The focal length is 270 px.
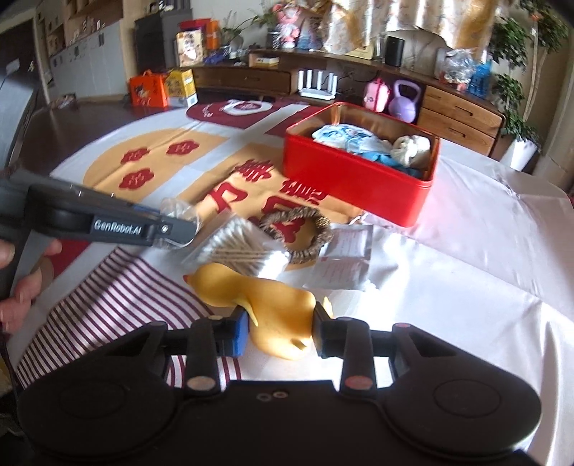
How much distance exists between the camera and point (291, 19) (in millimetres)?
1401

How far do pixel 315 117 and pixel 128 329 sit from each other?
1.147ft

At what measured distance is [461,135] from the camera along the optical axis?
1.219 metres

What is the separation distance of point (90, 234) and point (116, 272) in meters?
0.130

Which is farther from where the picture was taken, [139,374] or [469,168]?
[469,168]

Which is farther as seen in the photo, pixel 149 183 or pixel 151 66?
pixel 151 66

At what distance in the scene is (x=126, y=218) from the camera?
131mm

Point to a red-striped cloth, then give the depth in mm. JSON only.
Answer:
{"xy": [107, 304], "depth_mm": 200}

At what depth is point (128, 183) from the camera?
0.333 metres

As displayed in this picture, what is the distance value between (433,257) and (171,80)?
228.5 cm

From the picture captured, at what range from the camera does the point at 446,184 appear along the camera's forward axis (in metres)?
0.354

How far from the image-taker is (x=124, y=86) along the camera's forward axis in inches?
85.21

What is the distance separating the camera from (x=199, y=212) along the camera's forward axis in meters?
0.279

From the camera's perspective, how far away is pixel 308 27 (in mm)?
1443

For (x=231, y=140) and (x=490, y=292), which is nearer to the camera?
(x=490, y=292)

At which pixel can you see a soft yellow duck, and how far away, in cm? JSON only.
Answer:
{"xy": [272, 300], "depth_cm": 13.4}

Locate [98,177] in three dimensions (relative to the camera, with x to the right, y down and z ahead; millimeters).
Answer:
(-297, -109, 349)

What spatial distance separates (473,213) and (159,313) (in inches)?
15.99

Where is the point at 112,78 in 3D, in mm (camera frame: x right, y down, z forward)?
(-1941, -1905, 2153)
